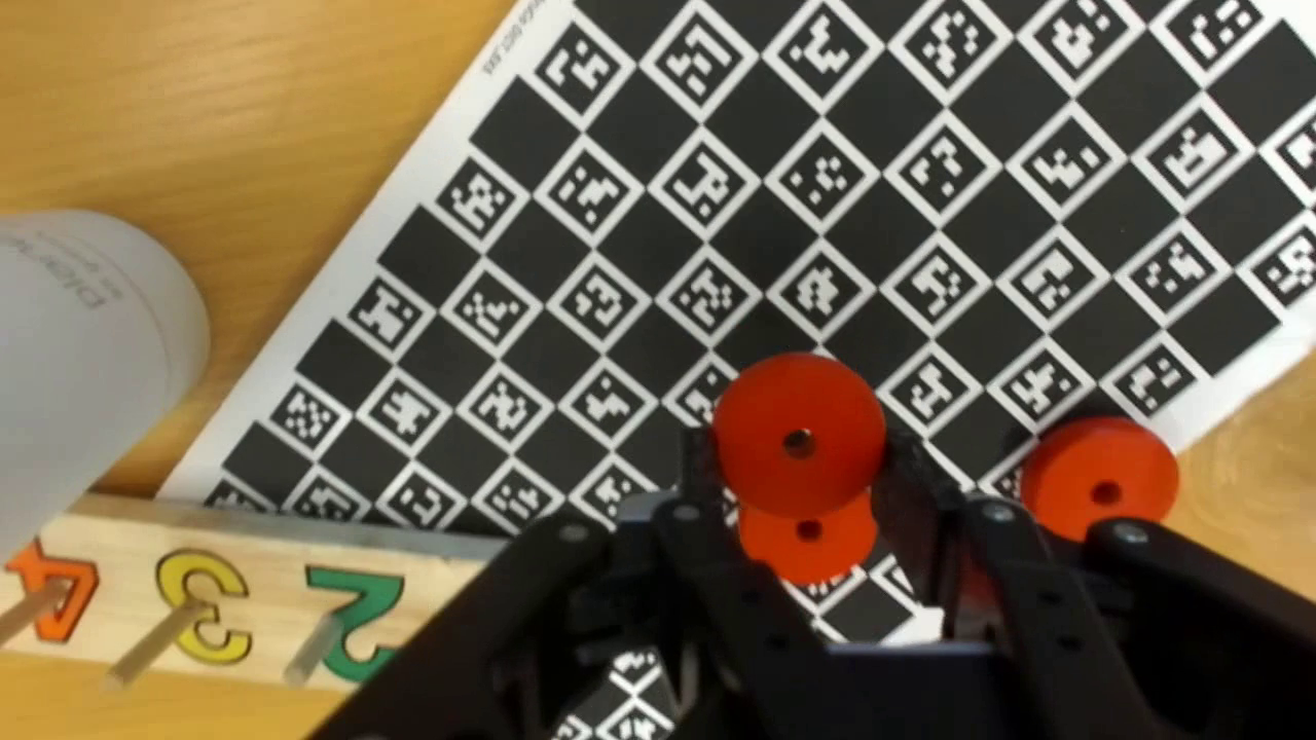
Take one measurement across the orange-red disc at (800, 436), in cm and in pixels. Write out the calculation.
Real size ~ 3.6 cm
Opposite edges: (780, 355), (820, 515)
Size in the image = sqrt((820 - 780)**2 + (515 - 355)**2) = 165 px
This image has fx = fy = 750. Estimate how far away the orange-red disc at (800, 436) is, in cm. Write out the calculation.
Depth = focal length * real size / size in the image = 750 * 3.6 / 165 = 16.4 cm
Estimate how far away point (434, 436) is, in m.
0.210
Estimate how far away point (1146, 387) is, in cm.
19.4
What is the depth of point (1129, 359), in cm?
19.2
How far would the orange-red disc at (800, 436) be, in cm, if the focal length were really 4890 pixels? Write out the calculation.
Depth = focal length * real size / size in the image = 4890 * 3.6 / 165 = 106.7 cm
